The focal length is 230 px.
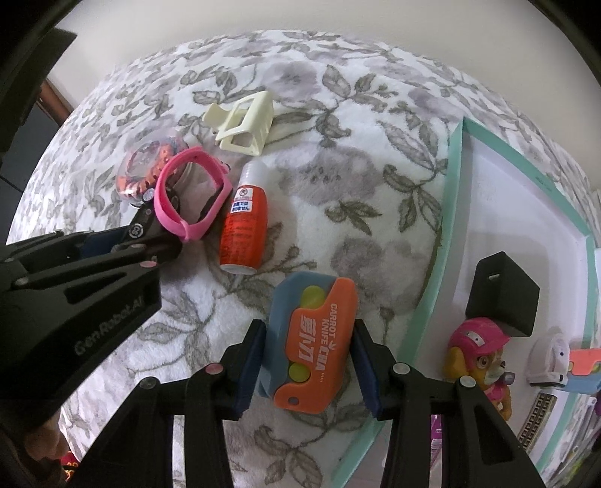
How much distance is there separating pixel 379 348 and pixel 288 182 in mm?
120

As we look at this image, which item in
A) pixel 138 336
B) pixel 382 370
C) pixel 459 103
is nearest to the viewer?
pixel 382 370

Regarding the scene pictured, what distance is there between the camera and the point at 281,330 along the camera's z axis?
0.331 ft

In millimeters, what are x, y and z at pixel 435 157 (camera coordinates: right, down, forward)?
(108, -88, 155)

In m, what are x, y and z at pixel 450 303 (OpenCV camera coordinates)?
(0.093, 0.025, 0.126)

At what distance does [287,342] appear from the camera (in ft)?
0.324

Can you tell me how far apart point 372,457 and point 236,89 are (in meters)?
0.344

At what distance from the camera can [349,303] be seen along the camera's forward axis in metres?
0.105

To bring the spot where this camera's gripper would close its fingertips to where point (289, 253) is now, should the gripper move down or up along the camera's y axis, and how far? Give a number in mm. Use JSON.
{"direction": "up", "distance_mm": 43}

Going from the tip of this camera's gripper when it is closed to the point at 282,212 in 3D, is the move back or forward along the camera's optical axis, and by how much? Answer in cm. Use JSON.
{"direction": "forward", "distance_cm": 1.9}

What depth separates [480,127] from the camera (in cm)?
12.9

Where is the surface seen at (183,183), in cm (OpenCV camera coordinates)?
(-9.3, -6.2, 15.1)

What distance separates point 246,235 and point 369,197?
0.277 ft

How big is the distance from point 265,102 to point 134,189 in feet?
0.385

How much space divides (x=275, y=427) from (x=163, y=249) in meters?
0.127

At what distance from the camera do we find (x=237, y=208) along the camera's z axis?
0.130 meters

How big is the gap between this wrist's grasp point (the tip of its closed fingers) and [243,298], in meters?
0.042

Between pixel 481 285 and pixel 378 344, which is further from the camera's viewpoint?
pixel 481 285

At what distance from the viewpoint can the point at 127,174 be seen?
0.438ft

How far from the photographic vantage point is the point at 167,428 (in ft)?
0.176

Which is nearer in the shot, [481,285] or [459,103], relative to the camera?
[481,285]

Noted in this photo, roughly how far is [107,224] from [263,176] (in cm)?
16.2

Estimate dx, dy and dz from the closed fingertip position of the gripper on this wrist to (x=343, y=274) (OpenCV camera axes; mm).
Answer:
(22, -31, 8)

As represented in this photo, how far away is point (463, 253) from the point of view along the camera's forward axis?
133mm

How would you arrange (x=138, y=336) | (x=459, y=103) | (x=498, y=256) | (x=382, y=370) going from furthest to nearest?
(x=459, y=103), (x=138, y=336), (x=498, y=256), (x=382, y=370)

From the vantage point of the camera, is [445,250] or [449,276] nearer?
[445,250]

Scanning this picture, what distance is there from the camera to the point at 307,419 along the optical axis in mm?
117
